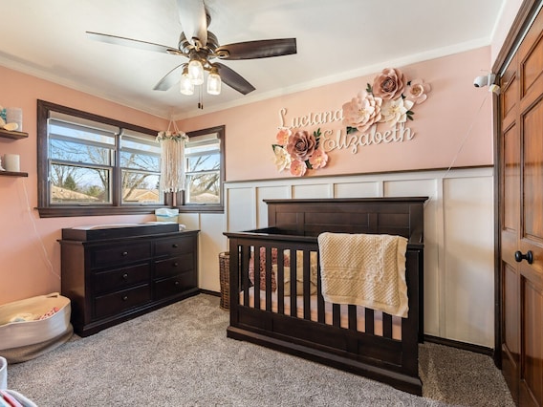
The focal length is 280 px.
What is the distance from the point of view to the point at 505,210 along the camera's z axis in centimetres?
184

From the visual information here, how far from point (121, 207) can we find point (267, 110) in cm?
202

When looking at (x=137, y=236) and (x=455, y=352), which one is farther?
(x=137, y=236)

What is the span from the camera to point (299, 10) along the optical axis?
1.80 meters

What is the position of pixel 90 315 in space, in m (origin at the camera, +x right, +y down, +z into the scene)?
(-1.59, 0.98, 2.36)

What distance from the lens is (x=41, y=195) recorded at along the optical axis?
2.47 metres

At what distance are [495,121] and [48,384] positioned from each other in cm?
343

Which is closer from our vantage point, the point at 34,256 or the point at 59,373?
the point at 59,373

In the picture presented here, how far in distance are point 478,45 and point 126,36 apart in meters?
2.65

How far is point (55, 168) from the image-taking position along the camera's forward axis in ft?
8.72

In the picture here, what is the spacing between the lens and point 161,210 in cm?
352

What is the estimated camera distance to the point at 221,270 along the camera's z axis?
3.07 m

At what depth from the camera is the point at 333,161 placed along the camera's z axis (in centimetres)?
278

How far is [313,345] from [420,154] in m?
1.77

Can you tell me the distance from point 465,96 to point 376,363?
2080mm

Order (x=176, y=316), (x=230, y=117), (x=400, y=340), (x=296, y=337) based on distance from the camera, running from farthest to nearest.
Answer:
(x=230, y=117) → (x=176, y=316) → (x=296, y=337) → (x=400, y=340)

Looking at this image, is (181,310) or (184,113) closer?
(181,310)

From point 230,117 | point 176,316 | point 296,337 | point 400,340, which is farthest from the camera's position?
point 230,117

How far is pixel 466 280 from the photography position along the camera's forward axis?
2231mm

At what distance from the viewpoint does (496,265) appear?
1.99m

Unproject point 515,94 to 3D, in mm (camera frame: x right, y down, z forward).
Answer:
(1354, -609, 1620)

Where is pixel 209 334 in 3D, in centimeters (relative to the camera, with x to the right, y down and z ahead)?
(-53, 113, 236)

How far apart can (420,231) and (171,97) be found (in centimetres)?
293
